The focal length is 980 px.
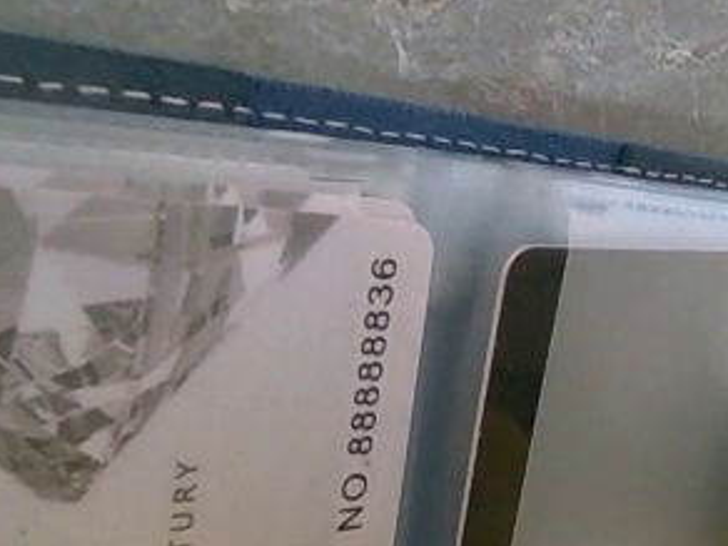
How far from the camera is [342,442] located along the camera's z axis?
0.278 feet

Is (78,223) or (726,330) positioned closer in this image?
(78,223)

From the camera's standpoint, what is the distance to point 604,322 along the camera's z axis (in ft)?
0.334

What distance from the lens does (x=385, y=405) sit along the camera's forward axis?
86 millimetres

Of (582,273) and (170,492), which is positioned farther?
(582,273)

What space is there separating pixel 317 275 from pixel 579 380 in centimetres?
3.5

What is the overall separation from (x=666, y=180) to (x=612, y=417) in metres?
0.029

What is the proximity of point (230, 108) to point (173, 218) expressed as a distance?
0.014 m

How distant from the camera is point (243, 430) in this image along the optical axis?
0.259ft

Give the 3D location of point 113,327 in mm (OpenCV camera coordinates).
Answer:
(-18, 4, 72)

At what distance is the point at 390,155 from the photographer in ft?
0.292

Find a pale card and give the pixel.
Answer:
(48, 504)

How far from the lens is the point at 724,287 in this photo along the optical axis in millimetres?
113

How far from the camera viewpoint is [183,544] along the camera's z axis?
0.256 ft

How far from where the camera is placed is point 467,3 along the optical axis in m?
0.096

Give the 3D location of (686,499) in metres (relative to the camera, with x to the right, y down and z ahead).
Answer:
(0.040, 0.028, 0.117)

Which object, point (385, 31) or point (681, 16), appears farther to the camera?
point (681, 16)

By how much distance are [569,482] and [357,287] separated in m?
0.038

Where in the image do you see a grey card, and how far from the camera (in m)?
(669, 430), 0.112 m
